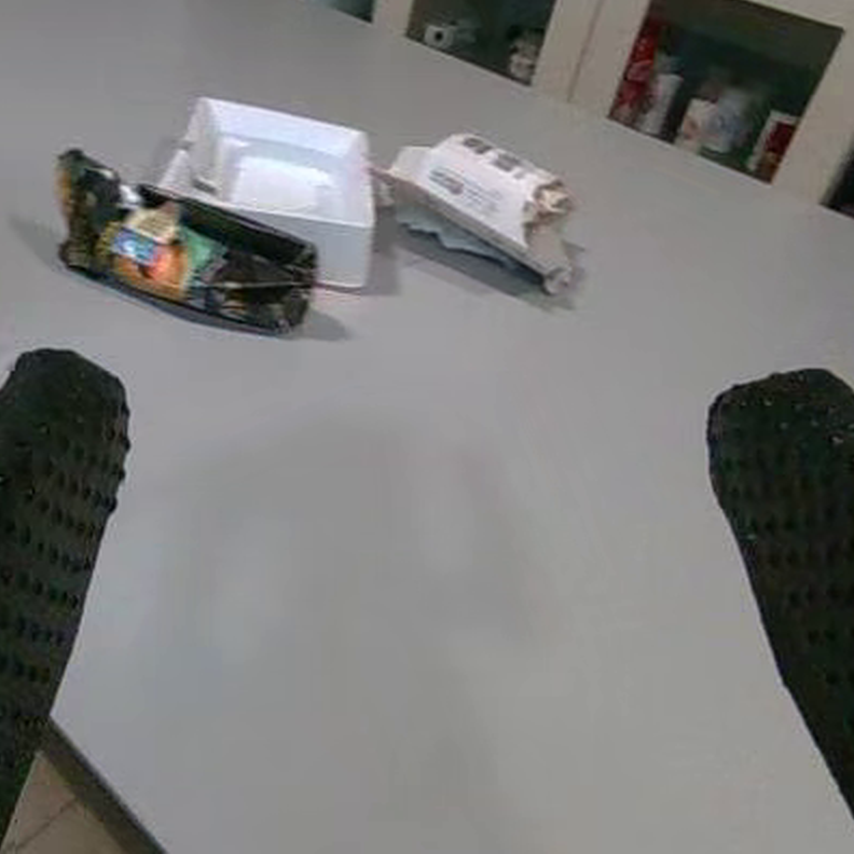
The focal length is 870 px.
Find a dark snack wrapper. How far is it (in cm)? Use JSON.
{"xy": [147, 240], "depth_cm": 35.6}
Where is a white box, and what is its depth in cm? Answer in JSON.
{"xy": [290, 173], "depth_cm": 51.1}
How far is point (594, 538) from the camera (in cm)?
29.4
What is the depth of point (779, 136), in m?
1.109
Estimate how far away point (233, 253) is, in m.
0.363
